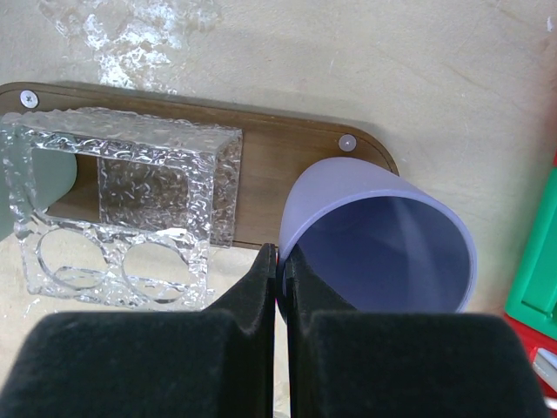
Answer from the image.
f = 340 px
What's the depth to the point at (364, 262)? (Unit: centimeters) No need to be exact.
19
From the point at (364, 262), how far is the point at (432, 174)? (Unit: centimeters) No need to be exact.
12
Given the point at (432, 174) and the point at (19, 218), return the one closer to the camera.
point at (19, 218)
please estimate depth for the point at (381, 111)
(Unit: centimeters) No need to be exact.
25
